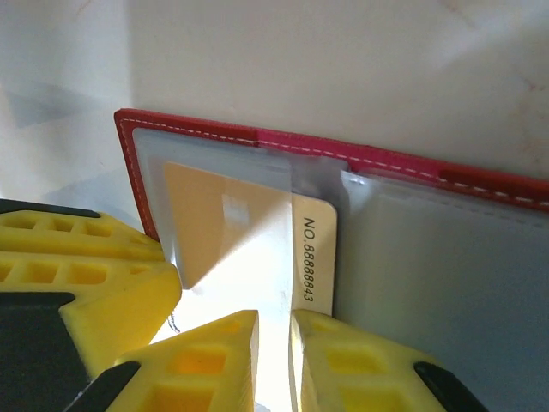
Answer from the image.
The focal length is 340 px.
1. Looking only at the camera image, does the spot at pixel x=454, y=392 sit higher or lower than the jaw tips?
lower
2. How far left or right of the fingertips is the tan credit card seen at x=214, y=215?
left: 0.7 inches
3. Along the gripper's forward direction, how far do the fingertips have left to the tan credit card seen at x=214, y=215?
approx. 0.7 inches
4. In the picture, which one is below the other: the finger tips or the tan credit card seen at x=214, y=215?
the finger tips
